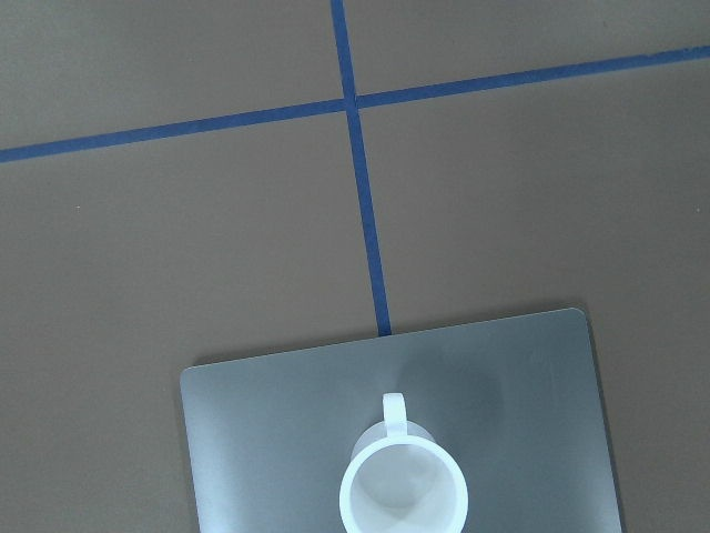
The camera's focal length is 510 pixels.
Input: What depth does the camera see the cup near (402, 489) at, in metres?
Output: 0.371
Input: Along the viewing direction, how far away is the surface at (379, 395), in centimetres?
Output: 38.8
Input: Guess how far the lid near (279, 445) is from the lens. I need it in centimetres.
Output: 38.7
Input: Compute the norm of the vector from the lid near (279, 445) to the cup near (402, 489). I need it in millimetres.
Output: 96
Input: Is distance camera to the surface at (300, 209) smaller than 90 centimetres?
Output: yes
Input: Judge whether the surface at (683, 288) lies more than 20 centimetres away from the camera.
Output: yes
